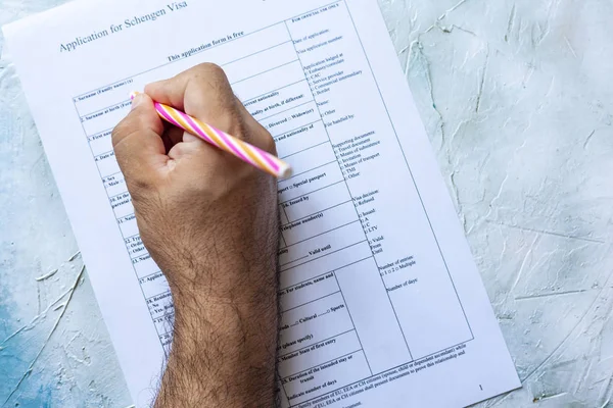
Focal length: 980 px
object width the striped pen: 8 mm
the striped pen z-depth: 530 mm
